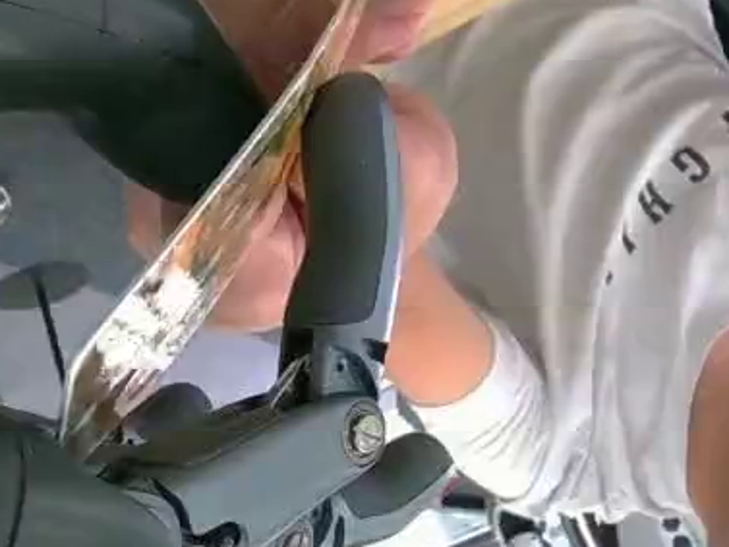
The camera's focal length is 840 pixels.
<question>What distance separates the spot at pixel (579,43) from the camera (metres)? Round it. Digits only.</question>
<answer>0.69</answer>
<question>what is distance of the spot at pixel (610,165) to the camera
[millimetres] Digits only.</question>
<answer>654</answer>
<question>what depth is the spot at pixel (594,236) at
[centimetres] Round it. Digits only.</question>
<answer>65</answer>
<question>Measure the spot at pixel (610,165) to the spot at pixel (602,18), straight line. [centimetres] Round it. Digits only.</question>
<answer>13</answer>
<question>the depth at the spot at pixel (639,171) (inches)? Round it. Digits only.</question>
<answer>26</answer>
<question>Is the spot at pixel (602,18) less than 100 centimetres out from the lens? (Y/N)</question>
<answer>Y.</answer>
